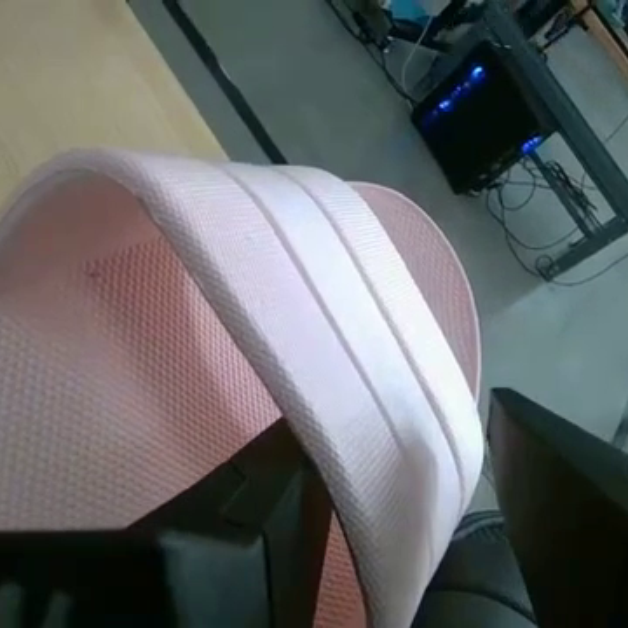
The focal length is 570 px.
Q1. What's the distance from the claw tips to the strap seen at (356, 374)?
A) 1 cm
B) 2 cm
A1. B

